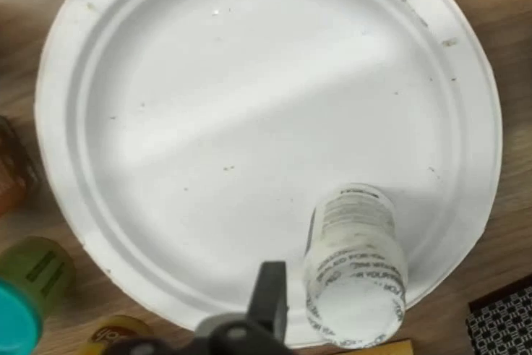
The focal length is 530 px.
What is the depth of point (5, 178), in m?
0.256
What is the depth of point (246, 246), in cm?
29.5
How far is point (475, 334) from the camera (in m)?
0.280
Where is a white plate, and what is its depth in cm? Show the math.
Pixel: (264, 73)
Edge pixels: (42, 145), (501, 145)
Apparent size = 501 − 42 = 459 px
Actual size ≈ 21.7 cm
Depth = focal length × actual size ÷ apparent size = 530 × 21.7 ÷ 459 = 25.1 cm
